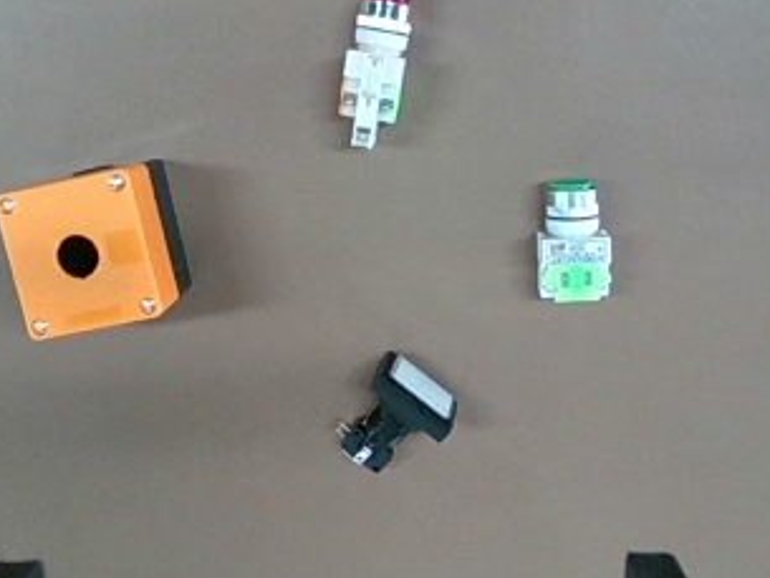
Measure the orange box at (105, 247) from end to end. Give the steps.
Real size ≈ 8.6 cm
Endpoints: (13, 270), (178, 230)
Apparent size = √((178 − 13)² + (270 − 230)²) = 170 px
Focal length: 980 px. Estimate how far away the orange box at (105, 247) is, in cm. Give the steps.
Distance = focal length × real size ÷ apparent size = 980 × 8.6 ÷ 170 = 49.6 cm
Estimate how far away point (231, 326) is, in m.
0.562
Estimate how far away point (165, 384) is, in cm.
56.8
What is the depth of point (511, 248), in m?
0.550
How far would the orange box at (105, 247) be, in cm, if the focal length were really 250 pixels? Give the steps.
Distance = focal length × real size ÷ apparent size = 250 × 8.6 ÷ 170 = 12.6 cm
